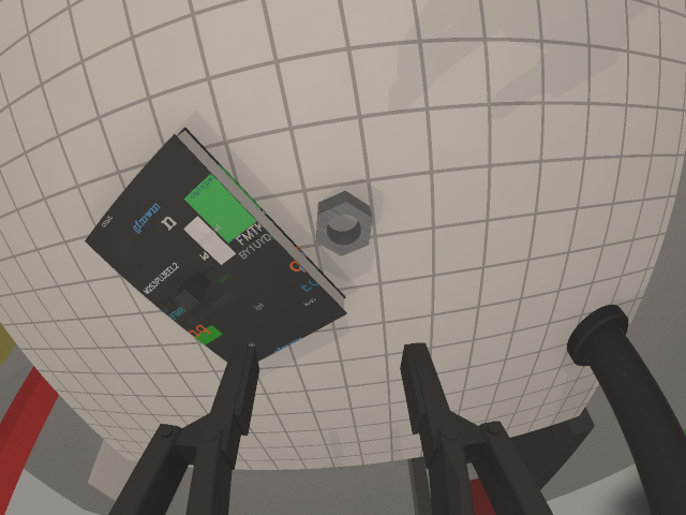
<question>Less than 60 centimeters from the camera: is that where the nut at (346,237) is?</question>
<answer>Yes</answer>
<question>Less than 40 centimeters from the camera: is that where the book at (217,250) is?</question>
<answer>Yes</answer>
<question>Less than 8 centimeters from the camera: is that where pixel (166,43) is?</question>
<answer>No</answer>
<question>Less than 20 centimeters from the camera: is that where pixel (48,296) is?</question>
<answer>No</answer>
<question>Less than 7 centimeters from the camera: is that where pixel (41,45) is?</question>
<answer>No</answer>
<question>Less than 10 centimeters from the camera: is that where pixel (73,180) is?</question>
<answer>No</answer>
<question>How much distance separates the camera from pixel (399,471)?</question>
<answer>204.0 centimeters</answer>
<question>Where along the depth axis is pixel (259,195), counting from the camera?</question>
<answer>25.6 centimeters</answer>
